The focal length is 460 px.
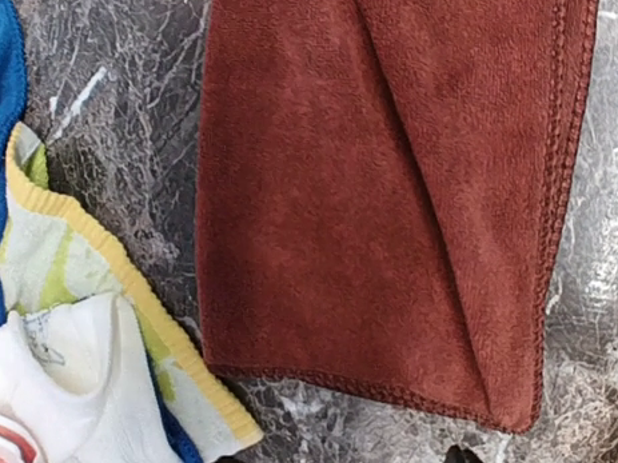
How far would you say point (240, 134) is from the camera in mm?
167

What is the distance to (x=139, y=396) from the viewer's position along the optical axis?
208mm

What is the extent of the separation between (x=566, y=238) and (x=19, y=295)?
0.884ft

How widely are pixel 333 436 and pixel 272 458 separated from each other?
38 mm

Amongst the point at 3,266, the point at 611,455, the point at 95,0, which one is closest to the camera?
the point at 611,455

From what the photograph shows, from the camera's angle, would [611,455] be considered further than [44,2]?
No

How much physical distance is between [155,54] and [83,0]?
6.0 centimetres

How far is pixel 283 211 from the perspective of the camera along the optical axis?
16.9 centimetres

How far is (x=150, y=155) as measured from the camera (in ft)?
0.637

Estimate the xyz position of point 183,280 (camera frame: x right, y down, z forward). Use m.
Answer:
(-0.057, 0.022, 0.203)

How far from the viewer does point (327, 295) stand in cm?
17.2

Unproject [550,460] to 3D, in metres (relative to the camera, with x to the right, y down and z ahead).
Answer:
(0.105, 0.102, 0.165)

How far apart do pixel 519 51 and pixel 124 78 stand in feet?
0.541

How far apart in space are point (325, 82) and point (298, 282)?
0.075m

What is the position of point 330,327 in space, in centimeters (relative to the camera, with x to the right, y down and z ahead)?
(0.8, 3.7, 17.4)

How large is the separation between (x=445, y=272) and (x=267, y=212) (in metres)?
0.068

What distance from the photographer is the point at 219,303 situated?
18.4 centimetres

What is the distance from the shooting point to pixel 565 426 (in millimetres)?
160

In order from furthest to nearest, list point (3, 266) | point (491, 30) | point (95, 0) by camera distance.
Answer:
1. point (3, 266)
2. point (95, 0)
3. point (491, 30)

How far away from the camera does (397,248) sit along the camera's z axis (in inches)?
6.20

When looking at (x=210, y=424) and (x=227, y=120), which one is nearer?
(x=227, y=120)

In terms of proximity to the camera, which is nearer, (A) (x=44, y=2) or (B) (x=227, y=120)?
(B) (x=227, y=120)

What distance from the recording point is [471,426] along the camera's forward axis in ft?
0.569
